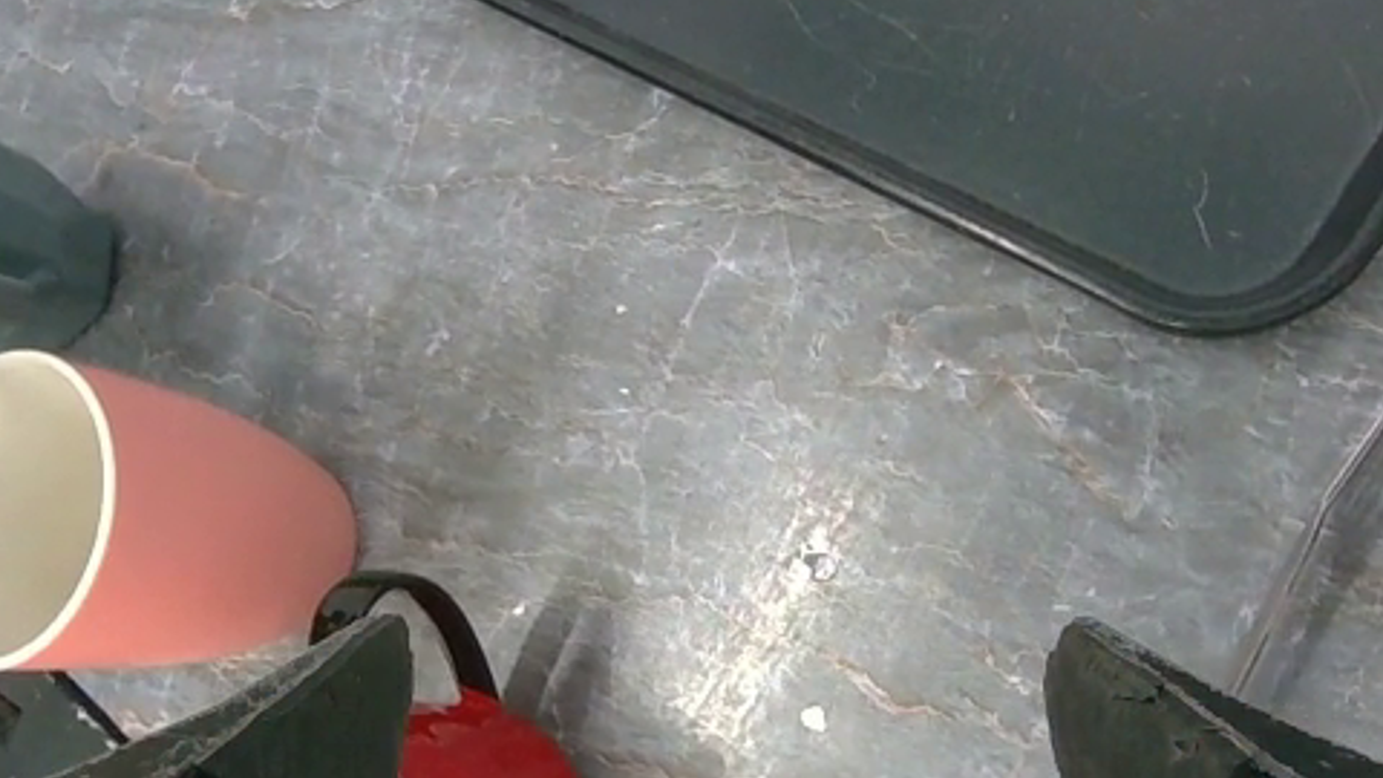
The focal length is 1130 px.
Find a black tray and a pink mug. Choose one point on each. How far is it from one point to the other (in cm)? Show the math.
Black tray: at (1168, 53), depth ≈ 29.5 cm
Pink mug: at (61, 465), depth ≈ 32.1 cm
Gap across the image ≈ 32.5 cm
Depth gap = 32.1 - 29.5 = 2.6 cm
Distance = √(gap across the image² + depth gap²) = √(32.5² + 2.6²) = 32.6 cm
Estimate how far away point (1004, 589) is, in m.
0.293
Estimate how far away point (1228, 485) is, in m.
0.276
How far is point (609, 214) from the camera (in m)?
0.353
